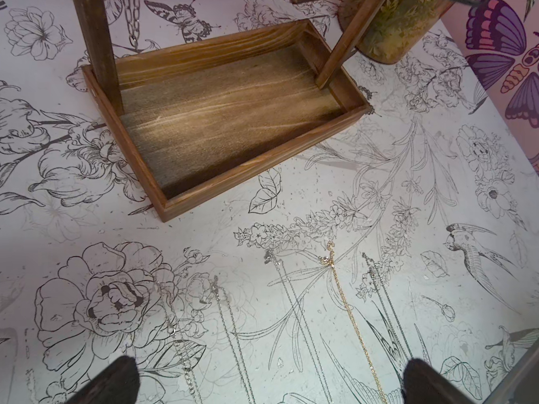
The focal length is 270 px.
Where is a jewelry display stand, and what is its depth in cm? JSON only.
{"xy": [212, 108], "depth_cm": 32.5}
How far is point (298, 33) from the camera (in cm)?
39.3
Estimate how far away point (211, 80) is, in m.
0.337
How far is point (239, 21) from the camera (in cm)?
39.2
